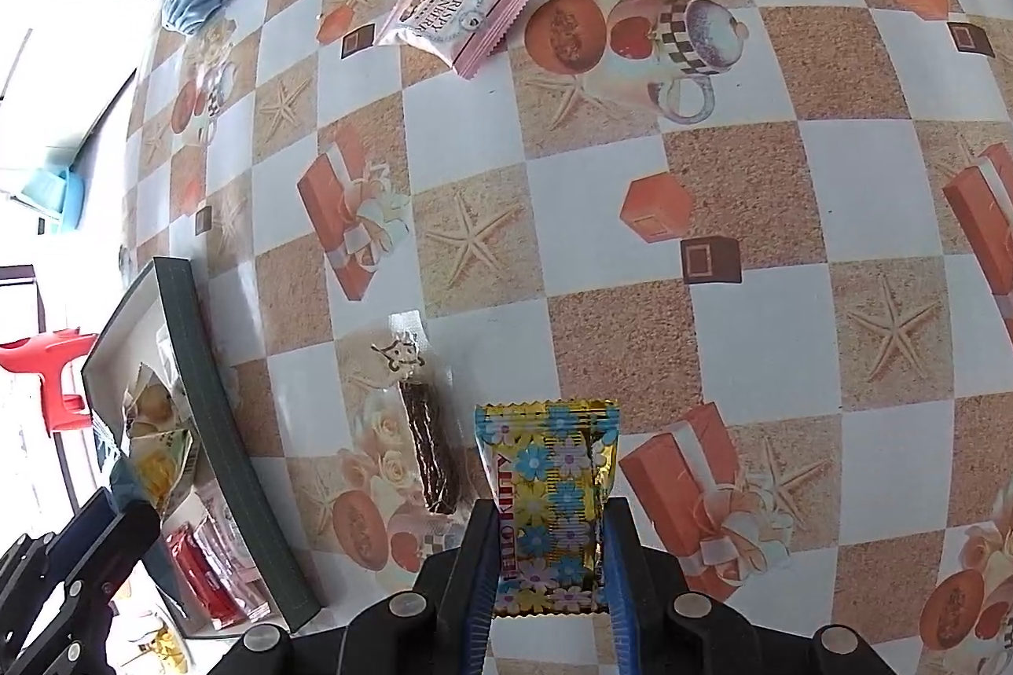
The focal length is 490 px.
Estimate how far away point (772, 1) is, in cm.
16.2
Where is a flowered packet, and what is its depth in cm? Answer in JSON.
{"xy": [548, 456], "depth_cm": 12.0}
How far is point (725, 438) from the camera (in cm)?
20.6
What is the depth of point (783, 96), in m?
0.173
